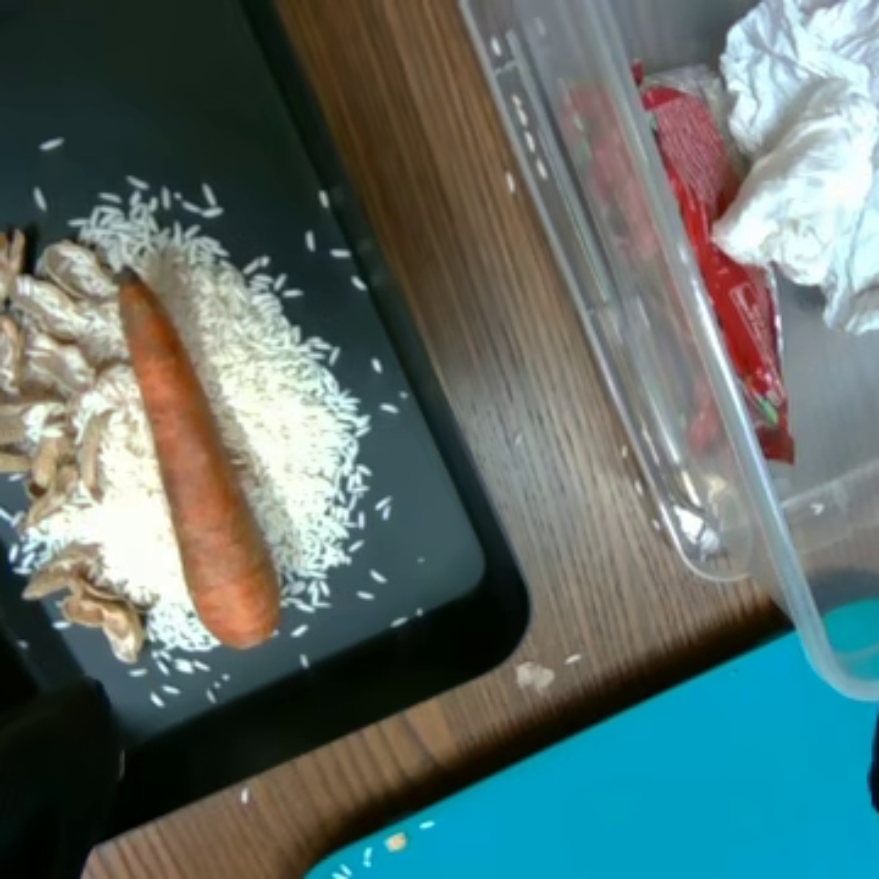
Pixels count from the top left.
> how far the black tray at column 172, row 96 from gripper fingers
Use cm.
23.0
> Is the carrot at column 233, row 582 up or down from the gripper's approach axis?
down
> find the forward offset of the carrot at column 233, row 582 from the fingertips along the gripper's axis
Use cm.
14.0
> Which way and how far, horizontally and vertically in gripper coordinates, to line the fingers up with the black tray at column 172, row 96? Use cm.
10.2 left and 6.1 up
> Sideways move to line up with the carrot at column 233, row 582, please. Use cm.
8.6 left
